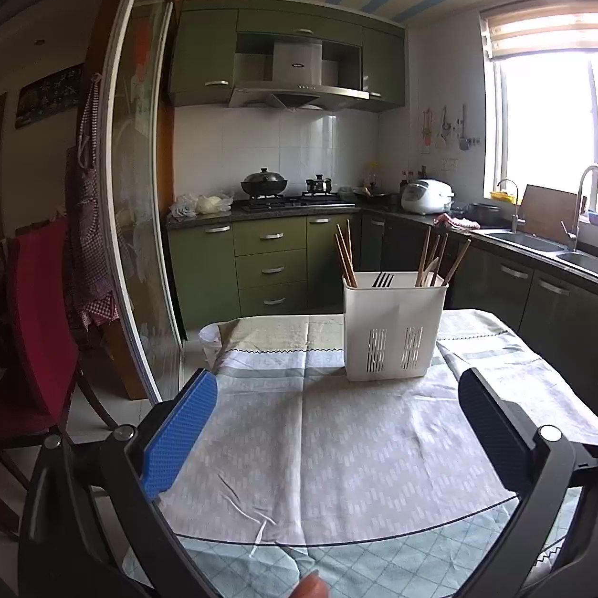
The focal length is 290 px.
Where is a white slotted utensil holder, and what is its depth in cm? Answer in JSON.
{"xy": [394, 324], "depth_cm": 39.9}
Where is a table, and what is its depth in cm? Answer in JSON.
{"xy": [340, 455], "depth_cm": 30.8}
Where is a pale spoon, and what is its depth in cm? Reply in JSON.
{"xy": [429, 269], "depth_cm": 43.0}
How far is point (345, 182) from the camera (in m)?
2.39
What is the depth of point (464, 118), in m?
1.59
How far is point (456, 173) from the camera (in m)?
1.77
